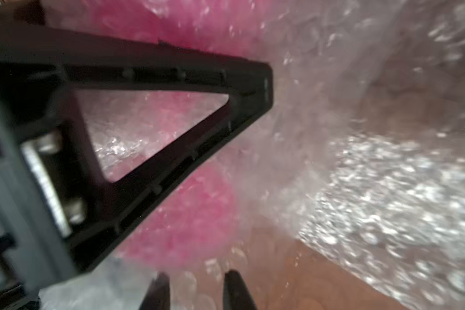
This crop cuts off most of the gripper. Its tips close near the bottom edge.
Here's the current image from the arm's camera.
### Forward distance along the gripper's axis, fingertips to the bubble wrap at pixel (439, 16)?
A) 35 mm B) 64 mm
A)

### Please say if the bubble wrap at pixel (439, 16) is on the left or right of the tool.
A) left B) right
B)

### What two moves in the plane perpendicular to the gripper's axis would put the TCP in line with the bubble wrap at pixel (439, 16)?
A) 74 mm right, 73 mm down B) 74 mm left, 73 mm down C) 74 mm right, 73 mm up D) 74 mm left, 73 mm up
C)

